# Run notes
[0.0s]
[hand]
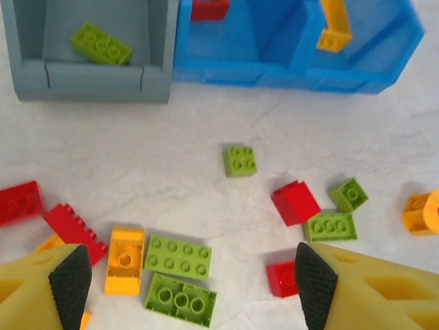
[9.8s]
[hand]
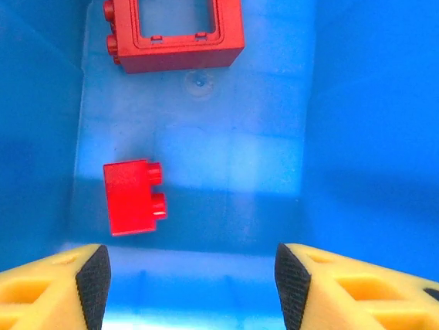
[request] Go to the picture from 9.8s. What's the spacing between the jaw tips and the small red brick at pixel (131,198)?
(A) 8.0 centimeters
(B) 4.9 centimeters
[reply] B
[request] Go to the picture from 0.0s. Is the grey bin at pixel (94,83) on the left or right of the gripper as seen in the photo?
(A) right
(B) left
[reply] B
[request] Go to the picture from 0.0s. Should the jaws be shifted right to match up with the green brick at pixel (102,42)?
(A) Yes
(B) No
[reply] B
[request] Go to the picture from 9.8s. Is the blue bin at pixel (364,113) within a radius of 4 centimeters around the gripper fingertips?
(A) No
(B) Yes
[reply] A
